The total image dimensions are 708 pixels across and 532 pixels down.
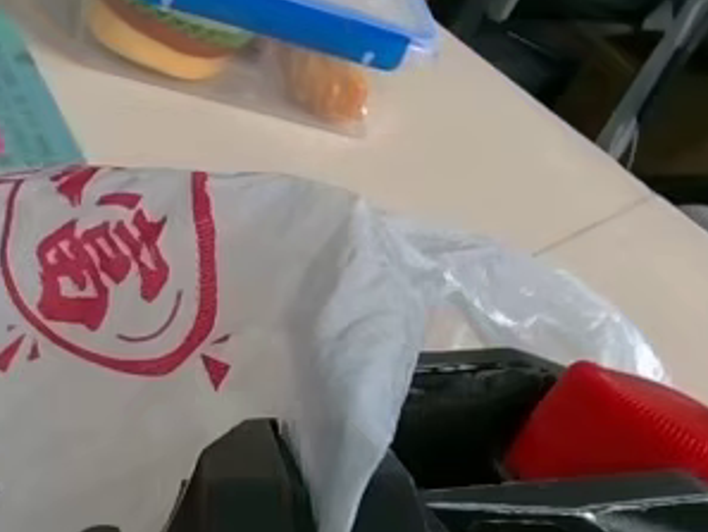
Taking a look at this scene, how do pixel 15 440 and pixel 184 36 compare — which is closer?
pixel 15 440

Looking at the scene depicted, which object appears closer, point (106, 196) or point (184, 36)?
point (106, 196)

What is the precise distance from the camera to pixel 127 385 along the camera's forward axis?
118mm

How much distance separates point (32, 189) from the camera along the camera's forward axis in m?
0.14

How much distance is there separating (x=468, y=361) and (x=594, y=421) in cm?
1.7

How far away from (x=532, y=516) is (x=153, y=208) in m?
0.07

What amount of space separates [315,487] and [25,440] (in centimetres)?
6.0

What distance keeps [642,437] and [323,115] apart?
1.549 ft

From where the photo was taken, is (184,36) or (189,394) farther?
(184,36)

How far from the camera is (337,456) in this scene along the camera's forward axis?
0.07 metres

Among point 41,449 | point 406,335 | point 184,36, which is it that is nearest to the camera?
point 406,335

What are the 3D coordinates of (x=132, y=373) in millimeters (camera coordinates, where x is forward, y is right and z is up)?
(119, -29, -14)

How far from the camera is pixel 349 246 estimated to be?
10.7 centimetres

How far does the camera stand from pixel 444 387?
11.7 cm

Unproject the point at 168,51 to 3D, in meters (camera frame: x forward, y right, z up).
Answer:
(0.519, -0.101, 0.116)

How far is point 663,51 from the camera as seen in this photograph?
1551 millimetres

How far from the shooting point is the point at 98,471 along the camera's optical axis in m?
0.11

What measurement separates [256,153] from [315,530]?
460 millimetres

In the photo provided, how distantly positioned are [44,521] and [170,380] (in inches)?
0.93

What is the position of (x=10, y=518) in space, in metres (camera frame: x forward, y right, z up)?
(0.112, -0.043, -0.032)

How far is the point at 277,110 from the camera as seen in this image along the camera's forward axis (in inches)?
22.02

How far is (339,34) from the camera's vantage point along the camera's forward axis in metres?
0.52

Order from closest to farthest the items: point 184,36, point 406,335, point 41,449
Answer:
point 406,335 → point 41,449 → point 184,36
